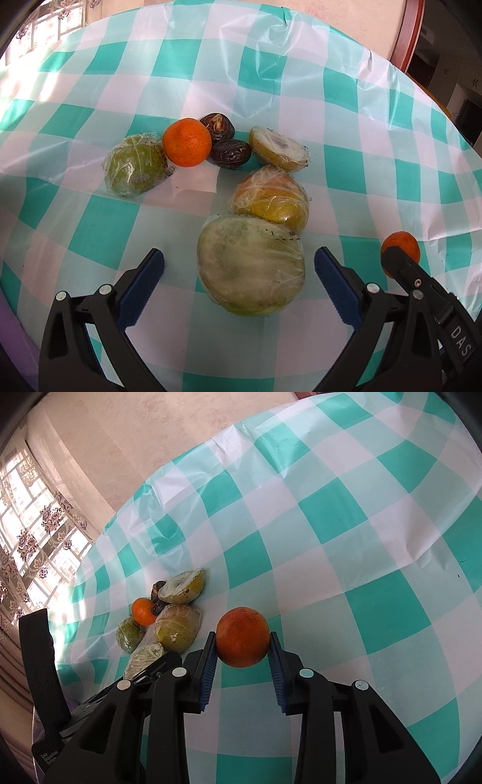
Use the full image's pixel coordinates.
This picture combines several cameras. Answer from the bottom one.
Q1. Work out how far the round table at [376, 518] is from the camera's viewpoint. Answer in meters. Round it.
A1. The camera is 0.13 m from the round table at [376, 518].

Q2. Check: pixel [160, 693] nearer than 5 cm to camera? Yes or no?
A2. no

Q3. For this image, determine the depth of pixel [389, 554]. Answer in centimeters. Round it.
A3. Close to 12 cm.

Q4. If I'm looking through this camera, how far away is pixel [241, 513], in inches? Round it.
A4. Its depth is about 9 in.

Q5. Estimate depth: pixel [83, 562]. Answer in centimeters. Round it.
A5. Somewhere near 35 cm.

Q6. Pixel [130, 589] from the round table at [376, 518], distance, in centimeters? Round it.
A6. roughly 40 cm

